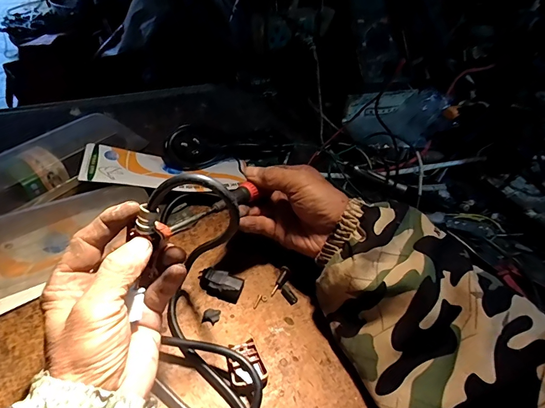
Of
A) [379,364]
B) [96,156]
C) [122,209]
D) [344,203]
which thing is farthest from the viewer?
[96,156]

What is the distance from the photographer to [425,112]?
58.0cm

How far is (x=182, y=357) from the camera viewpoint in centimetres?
33.5

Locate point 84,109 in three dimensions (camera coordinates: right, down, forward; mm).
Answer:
(-294, -147, 580)

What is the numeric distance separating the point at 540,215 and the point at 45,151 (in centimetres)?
61.8

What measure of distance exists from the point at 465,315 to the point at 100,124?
0.49 metres

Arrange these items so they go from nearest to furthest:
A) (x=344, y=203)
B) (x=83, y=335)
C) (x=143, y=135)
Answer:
(x=83, y=335) < (x=344, y=203) < (x=143, y=135)

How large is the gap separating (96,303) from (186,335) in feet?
0.46

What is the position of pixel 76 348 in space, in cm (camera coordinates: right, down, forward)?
(-11.5, 8.5, 21.8)

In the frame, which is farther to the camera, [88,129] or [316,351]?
[88,129]

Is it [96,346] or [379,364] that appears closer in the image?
[96,346]

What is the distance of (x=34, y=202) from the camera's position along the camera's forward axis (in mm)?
442

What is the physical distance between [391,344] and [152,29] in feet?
5.03

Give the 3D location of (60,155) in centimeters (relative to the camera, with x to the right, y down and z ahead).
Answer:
(-26.1, -6.0, 45.8)

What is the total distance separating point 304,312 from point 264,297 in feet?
0.14

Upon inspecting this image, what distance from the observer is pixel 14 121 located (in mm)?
537

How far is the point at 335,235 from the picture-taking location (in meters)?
0.34

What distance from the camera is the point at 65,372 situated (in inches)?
8.56

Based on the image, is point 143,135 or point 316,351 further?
point 143,135

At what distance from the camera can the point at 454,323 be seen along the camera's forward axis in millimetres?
306

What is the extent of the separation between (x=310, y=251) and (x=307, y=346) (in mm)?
90

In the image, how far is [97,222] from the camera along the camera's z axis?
0.27m

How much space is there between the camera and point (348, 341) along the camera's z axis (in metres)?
0.33
